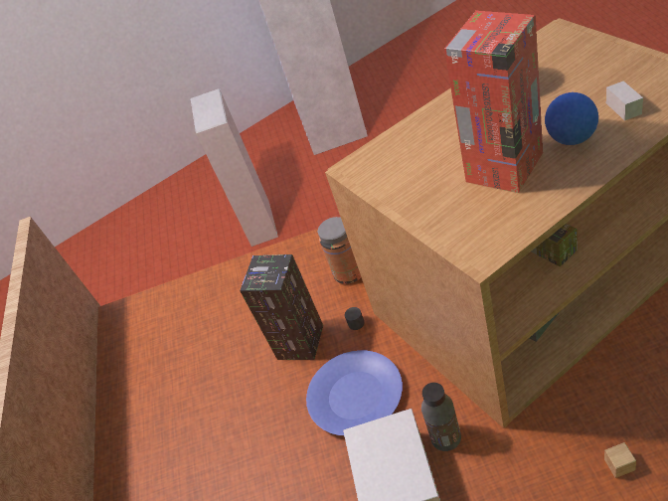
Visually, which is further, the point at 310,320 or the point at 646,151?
the point at 310,320

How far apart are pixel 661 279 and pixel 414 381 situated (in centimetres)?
42.7

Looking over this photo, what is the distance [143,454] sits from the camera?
3.667ft

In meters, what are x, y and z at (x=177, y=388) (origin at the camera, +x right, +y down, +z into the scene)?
(-0.266, 0.235, 1.194)

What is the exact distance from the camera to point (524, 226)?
805mm

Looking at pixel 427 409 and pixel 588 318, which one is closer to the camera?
pixel 427 409

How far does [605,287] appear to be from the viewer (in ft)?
3.57

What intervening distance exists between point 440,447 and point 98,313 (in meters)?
0.75

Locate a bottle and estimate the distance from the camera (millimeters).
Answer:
[440,417], 922 millimeters

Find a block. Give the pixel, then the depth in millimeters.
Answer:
(619, 459), 878 millimeters

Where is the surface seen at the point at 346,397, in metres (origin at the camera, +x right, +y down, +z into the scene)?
(0.020, 0.231, 1.086)

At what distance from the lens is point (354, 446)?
0.95m

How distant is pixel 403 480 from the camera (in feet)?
2.94

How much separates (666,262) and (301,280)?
0.59m

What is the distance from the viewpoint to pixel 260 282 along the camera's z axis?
1053mm

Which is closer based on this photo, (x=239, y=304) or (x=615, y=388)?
(x=615, y=388)

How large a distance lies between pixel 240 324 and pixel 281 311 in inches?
8.26

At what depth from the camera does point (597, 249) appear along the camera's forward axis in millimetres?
950

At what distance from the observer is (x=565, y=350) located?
1029mm

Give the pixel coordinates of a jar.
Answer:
[338,250]

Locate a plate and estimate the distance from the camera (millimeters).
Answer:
(353, 391), 1090 millimeters
